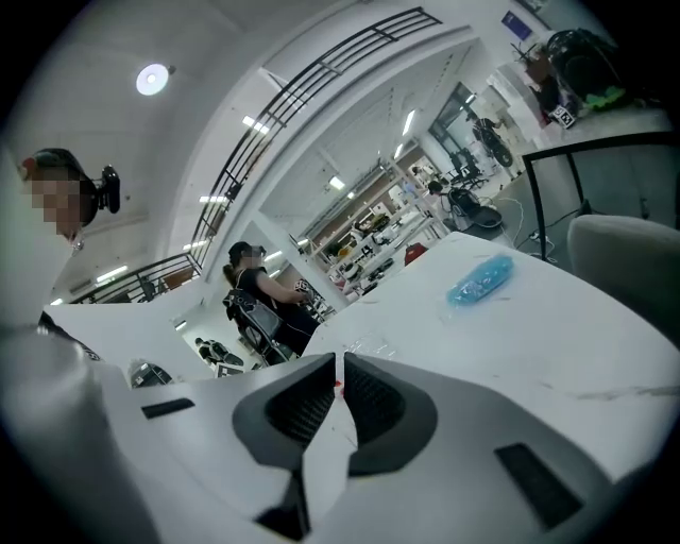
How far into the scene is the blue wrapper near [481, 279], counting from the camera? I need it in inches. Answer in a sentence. The distance between the lens and the blue wrapper near [481, 279] is 8.3 in.
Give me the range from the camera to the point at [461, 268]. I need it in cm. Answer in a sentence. The z-distance from the camera to the point at [461, 268] is 31.2 cm.
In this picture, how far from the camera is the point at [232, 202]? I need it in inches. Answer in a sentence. From the lens, the point at [232, 202] is about 108.8 in away.
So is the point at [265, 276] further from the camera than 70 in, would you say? Nope
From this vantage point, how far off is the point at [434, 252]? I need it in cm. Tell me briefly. The depth of the point at [434, 252] is 47.8 cm.
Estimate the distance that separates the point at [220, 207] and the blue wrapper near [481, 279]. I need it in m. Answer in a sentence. A straight line from the point at [220, 207] to the blue wrapper near [481, 279] would be 4.073 m long.
